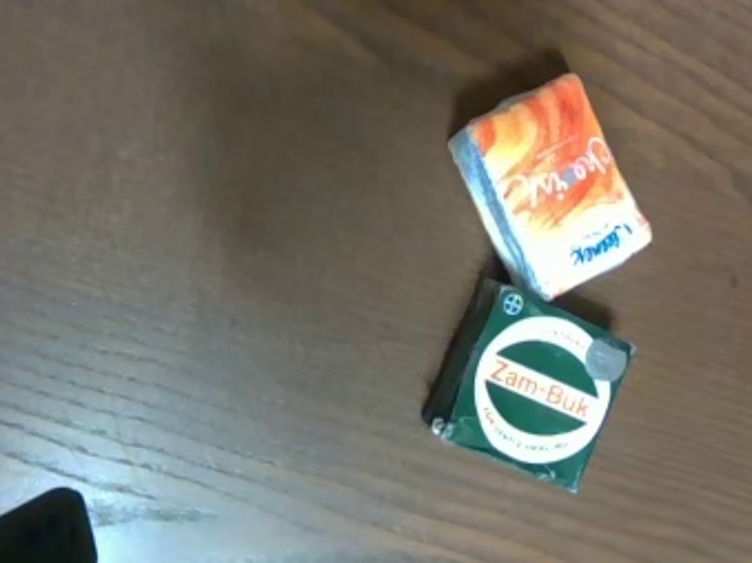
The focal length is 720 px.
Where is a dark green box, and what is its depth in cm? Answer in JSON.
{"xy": [537, 364], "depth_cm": 27.4}
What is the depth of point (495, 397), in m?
0.269
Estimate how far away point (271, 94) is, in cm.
27.0
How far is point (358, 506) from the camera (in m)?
0.280
